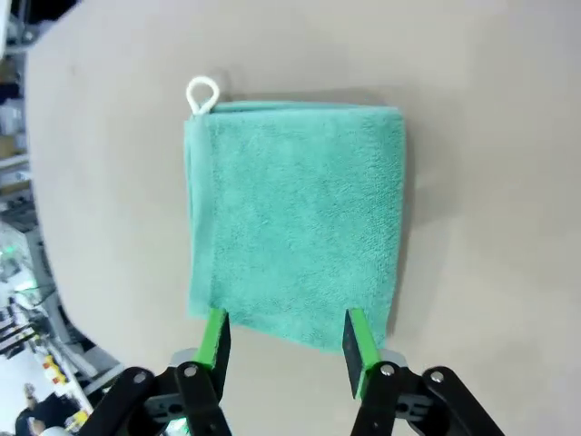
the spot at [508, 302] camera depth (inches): 7.3
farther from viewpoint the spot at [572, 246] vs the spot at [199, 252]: spot at [199, 252]
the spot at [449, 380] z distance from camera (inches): 3.3
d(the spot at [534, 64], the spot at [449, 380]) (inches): 7.0
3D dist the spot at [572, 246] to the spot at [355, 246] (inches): 5.8
